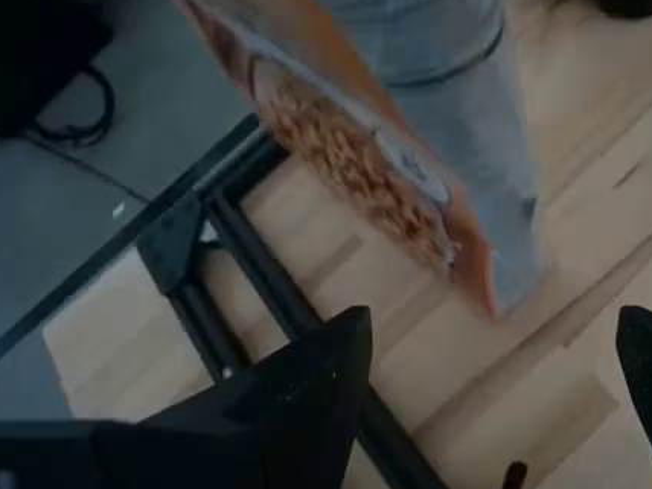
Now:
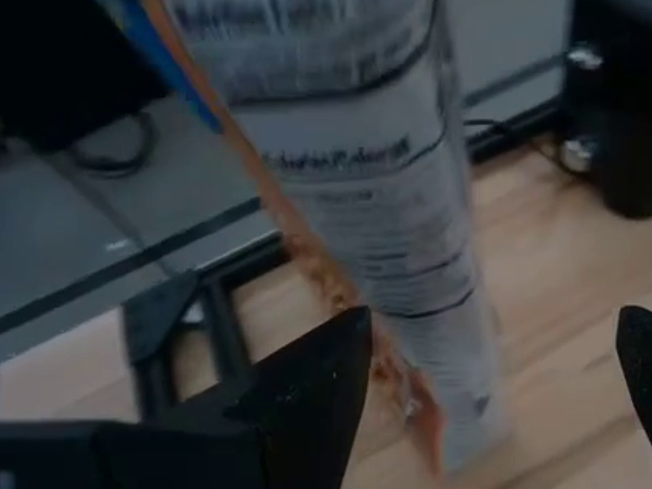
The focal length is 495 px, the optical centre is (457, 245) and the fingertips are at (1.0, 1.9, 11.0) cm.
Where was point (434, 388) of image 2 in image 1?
[474, 224]
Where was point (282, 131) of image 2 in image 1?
out of view
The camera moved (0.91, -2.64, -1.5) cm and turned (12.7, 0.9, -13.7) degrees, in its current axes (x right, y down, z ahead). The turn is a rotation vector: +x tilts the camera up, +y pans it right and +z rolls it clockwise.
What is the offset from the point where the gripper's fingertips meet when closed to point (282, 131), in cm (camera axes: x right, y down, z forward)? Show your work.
Same point in image 1: out of view, so can't triangulate
Depth ~ 9.6 cm
Right of the camera = (x - centre x) * depth / focal length = (282 - 457) * 9.6 / 495 = -3.4 cm
Down from the camera = (y - centre y) * depth / focal length = (131 - 245) * 9.6 / 495 = -2.2 cm
From the fingertips = (right, down, depth) - fingertips = (-3.4, -2.2, 9.6) - (1.0, 1.9, 11.0) = (-4.4, -4.1, -1.4) cm
Would the fingertips close on that exact spot? no
